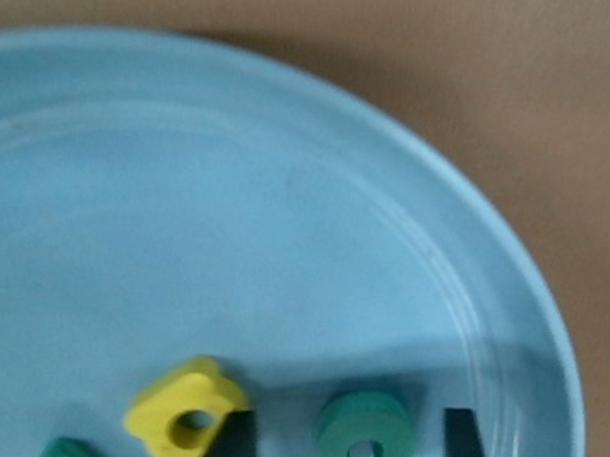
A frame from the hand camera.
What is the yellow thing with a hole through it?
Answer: A small yellow piece with a bumpy outline
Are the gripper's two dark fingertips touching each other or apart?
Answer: Apart
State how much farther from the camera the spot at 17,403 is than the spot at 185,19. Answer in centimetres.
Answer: 3.1 cm
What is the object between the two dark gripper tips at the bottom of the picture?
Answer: A round green piece with a hole
